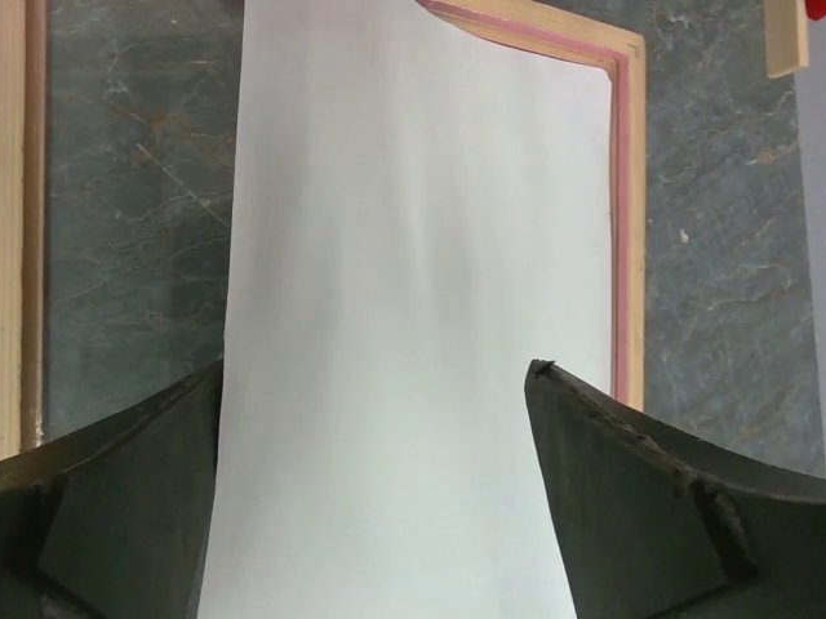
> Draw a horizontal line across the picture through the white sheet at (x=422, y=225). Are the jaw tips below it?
Yes.
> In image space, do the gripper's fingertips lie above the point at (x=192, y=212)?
No.
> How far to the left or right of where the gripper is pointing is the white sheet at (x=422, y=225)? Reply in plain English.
Just about 2.2 cm right.
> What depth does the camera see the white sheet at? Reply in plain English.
Estimated at 29.4 cm.
